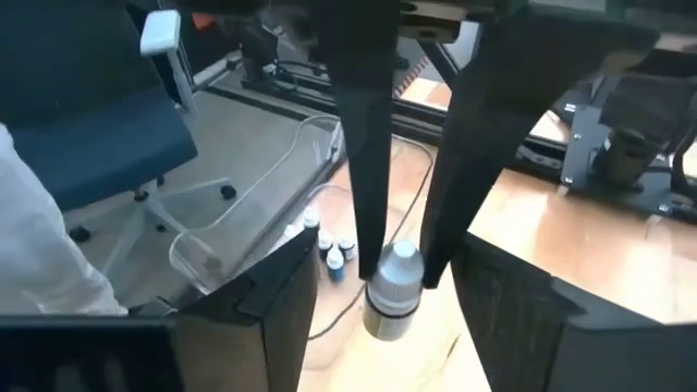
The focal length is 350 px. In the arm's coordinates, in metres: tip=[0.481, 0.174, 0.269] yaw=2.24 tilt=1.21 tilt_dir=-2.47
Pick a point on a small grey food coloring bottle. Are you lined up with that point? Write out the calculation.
Small grey food coloring bottle: pixel (389, 308)
Going straight down, the gripper lands at: (381, 254)
Error right in the image ≈ 0.001 m
Error up in the image ≈ -0.015 m
Image right, in the arm's axes = (cos(yaw), sin(yaw)) = (cos(2.24), sin(2.24)) = (-0.620, 0.784)
Image up, in the arm's axes = (-sin(yaw), cos(yaw)) = (-0.784, -0.620)
Move = error right × image right + error up × image up = 0.001 × (-0.620, 0.784) + (-0.015) × (-0.784, -0.620) = (0.011, 0.010) m
New position = tip + move = (0.481, 0.174) + (0.011, 0.010) = (0.492, 0.184) m
Length of the move = √(0.011² + 0.010²) = 0.015 m
Lined up (within 0.02 m)? 0.015 < 0.02, so yes
